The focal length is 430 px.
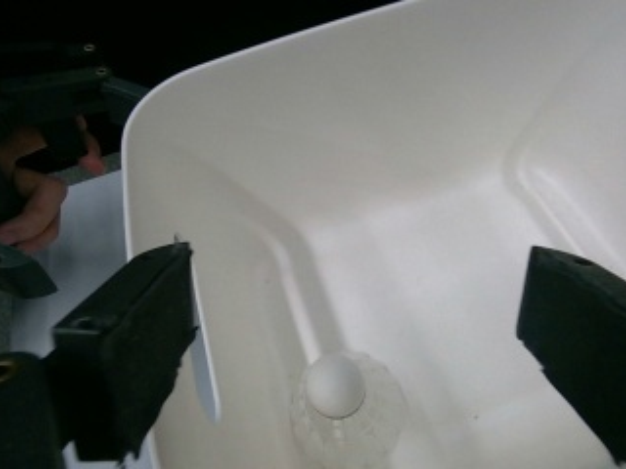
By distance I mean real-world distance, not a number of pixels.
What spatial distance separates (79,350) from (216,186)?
0.170m

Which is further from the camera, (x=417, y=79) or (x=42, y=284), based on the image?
(x=417, y=79)

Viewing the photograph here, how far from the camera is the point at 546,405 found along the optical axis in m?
0.232

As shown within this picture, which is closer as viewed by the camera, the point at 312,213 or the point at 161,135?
the point at 161,135

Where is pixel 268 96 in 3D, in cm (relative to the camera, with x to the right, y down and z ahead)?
(-2.1, -6.6, 20.2)

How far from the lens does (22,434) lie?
0.050 m

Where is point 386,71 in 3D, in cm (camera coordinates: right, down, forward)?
(3.7, -8.2, 21.3)

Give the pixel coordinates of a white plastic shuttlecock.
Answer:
(347, 403)

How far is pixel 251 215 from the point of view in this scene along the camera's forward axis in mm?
257

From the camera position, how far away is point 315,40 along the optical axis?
187mm

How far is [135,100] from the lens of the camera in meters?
0.209

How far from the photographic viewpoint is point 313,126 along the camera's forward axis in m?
0.226

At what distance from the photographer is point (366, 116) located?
0.763 feet

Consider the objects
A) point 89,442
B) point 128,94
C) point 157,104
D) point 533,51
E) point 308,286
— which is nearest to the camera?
point 89,442

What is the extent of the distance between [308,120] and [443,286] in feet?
0.444

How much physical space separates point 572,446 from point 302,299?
0.550 ft

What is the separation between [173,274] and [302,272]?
0.199 meters

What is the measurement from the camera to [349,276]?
0.280m

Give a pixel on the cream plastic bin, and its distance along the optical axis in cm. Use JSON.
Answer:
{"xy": [448, 167], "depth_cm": 28.5}
